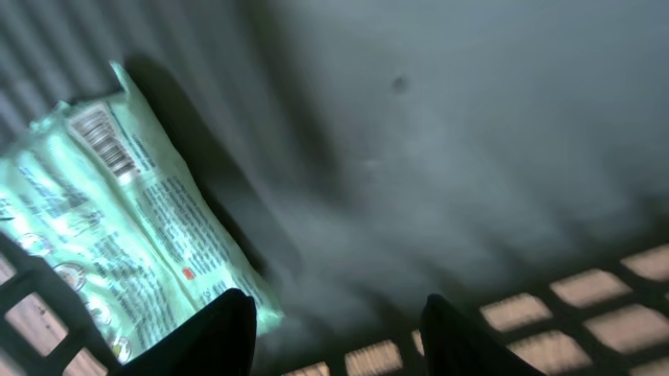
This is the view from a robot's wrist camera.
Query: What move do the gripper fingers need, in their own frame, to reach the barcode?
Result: The barcode is 9.1 cm to the left, 3.8 cm up and 5.2 cm forward.
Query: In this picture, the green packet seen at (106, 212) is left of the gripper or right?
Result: Left for the green packet.
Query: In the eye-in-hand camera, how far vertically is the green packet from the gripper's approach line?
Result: 0.6 cm up in the tool frame.
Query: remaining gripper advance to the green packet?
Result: About 4.4 cm along the axis.
